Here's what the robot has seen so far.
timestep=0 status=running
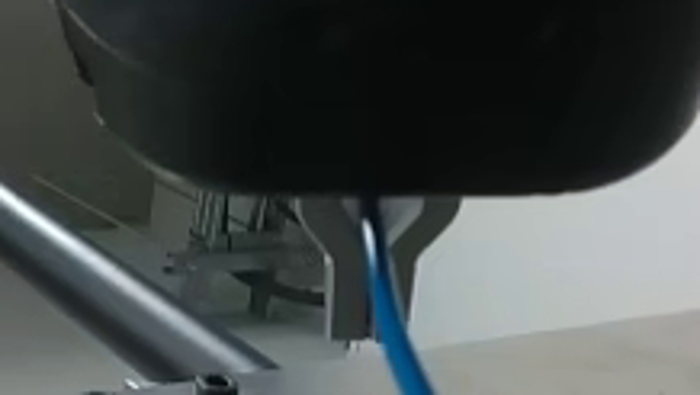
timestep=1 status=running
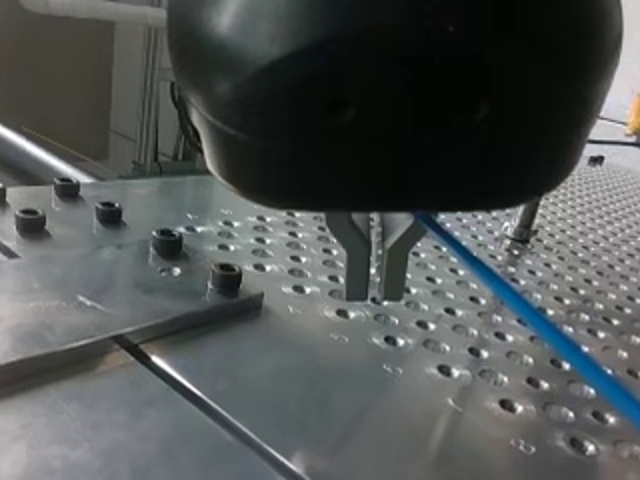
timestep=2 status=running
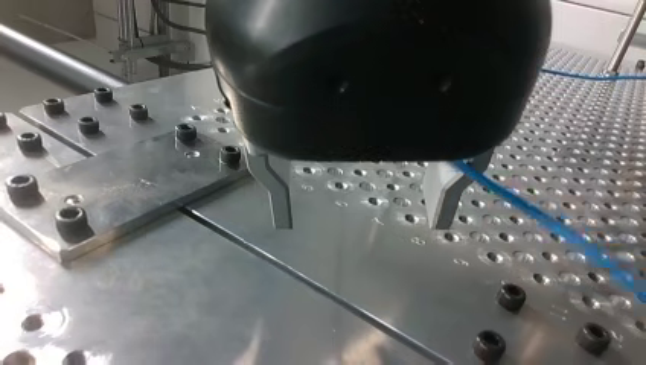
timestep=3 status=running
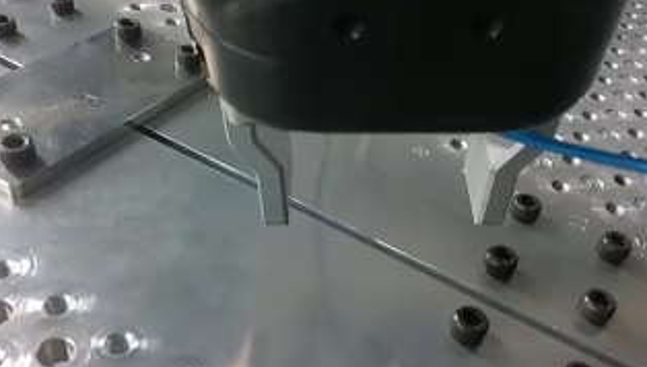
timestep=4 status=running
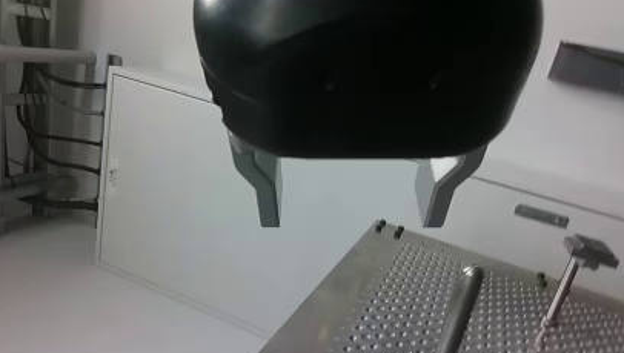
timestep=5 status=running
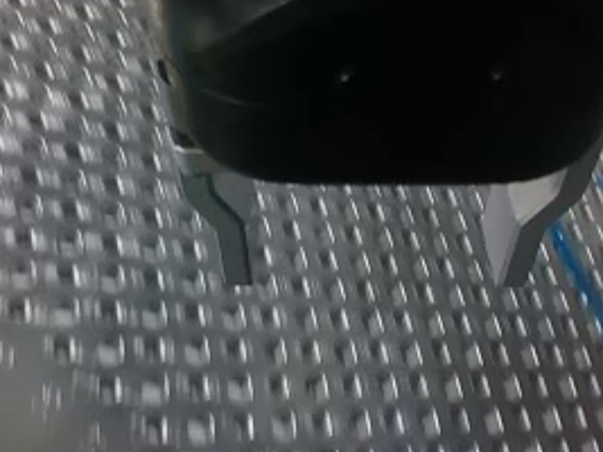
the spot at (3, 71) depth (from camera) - 0.3 m.
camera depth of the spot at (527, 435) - 0.3 m.
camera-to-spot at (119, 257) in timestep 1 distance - 0.2 m.
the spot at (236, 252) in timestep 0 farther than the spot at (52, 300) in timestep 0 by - 1.7 m.
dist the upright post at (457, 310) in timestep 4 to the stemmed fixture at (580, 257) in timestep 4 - 0.3 m.
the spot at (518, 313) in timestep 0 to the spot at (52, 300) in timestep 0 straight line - 1.2 m.
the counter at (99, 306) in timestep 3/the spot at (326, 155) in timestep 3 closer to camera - The counter at (99, 306) in timestep 3.
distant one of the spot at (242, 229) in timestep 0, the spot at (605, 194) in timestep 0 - The spot at (242, 229) in timestep 0.
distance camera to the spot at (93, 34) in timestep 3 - 0.3 m.
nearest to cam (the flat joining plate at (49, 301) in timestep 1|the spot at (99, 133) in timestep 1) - The flat joining plate at (49, 301) in timestep 1.
